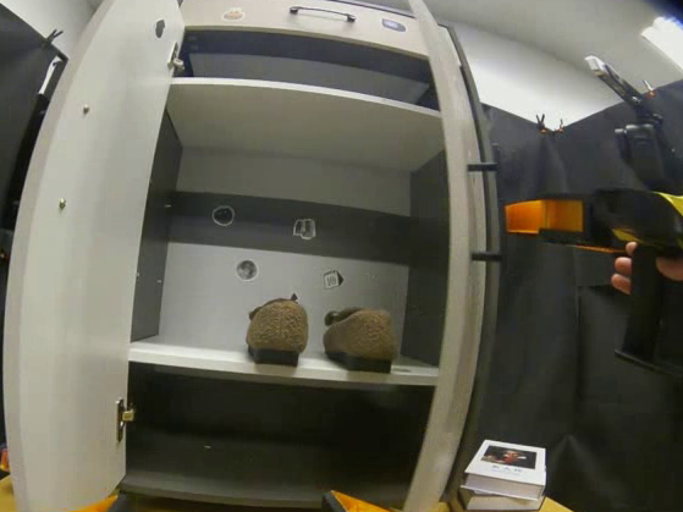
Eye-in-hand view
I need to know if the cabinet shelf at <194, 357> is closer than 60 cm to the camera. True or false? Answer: True.
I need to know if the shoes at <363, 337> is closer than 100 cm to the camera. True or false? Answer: True.
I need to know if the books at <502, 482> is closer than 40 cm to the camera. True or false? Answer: False.
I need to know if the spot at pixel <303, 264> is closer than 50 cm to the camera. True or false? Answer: False.
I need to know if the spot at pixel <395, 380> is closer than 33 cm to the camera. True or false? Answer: False.
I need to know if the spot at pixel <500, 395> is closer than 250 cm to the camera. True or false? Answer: True.
